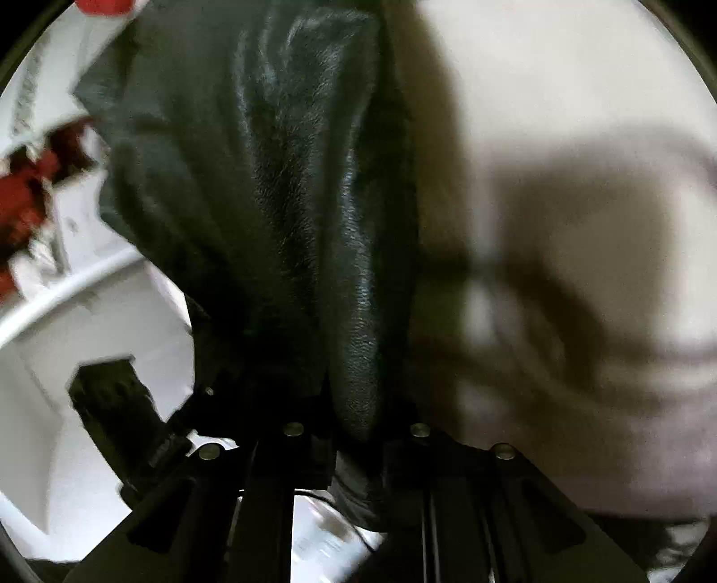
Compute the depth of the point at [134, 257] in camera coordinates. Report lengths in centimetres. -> approx. 126.9 centimetres
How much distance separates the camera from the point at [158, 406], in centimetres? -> approx. 163.4 centimetres
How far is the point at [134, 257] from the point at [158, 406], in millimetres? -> approx. 1150 millimetres
